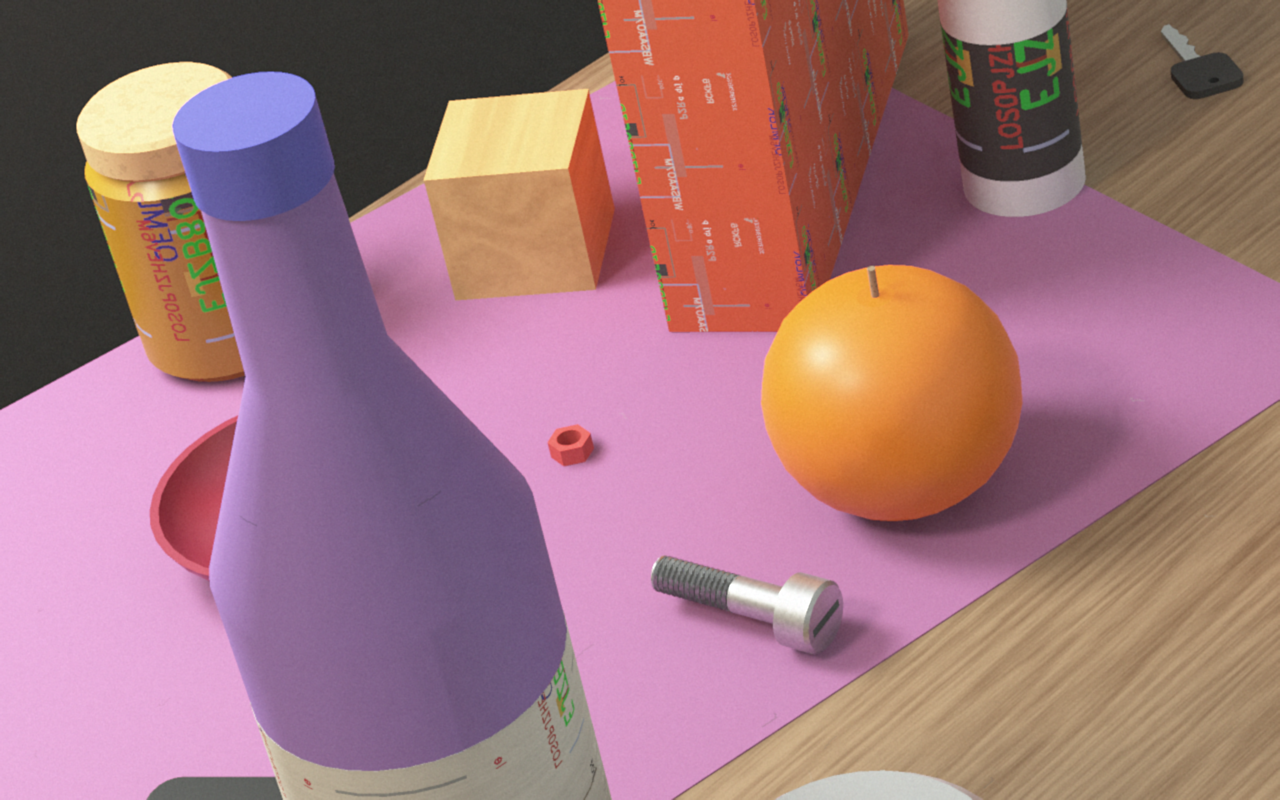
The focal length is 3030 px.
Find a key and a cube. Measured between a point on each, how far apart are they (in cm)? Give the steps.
Key: pixel (1201, 69), depth ≈ 112.6 cm
Cube: pixel (520, 195), depth ≈ 106.5 cm
Gap in the image plane ≈ 25.6 cm
Depth gap = 112.6 - 106.5 = 6.1 cm
Distance = sqrt(gap in the image plane^2 + depth gap^2) = sqrt(25.6^2 + 6.1^2) = 26.3 cm
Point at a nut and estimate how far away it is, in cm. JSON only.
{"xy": [570, 445], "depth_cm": 100.3}
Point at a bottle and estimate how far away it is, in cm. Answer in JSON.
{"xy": [366, 508], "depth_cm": 65.1}
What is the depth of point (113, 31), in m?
1.484
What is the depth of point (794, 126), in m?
1.014
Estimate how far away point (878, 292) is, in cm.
92.0
